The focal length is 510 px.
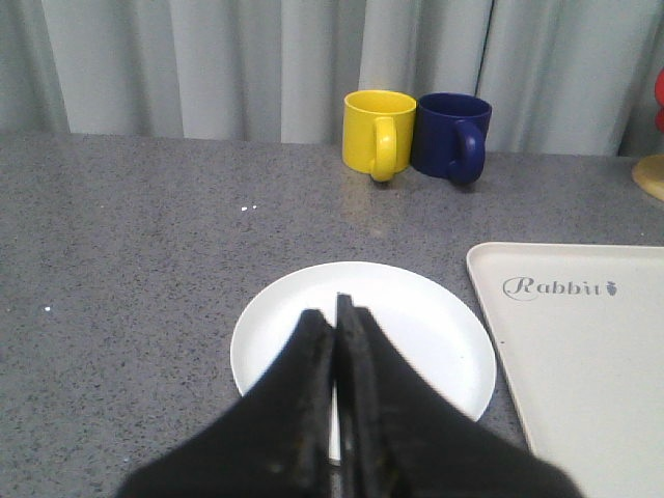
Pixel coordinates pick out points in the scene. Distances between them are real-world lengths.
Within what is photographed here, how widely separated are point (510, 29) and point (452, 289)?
349 millimetres

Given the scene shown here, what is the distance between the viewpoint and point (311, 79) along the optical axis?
2.148ft

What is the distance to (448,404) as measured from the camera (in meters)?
0.078

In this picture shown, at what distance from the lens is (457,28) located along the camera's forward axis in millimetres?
618

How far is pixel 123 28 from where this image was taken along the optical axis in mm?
635

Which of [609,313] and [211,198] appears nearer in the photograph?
[609,313]

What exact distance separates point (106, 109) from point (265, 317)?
0.441 metres

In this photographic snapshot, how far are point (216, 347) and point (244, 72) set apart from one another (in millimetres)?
426

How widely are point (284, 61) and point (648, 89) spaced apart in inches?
18.32

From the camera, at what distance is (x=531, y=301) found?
42.7 centimetres

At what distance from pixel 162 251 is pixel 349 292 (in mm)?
182

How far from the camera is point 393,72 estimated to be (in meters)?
0.650

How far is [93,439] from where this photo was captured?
0.313 m

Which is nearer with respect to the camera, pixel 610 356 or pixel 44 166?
pixel 610 356

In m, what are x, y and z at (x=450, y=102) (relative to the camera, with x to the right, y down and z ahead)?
(0.149, -0.156, 0.643)

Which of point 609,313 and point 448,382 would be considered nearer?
point 448,382

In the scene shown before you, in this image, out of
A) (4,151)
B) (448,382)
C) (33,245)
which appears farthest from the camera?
(4,151)

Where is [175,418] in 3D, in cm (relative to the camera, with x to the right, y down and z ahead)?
(-10.0, 12.3, 32.7)

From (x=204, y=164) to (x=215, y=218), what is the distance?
13.1 centimetres

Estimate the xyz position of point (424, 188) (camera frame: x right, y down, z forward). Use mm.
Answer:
(108, -44, 597)

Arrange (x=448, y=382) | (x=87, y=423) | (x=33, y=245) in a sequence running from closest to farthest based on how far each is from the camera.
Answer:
(x=87, y=423) → (x=448, y=382) → (x=33, y=245)

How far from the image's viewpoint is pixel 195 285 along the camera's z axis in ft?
1.435

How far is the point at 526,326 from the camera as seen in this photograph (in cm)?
40.2
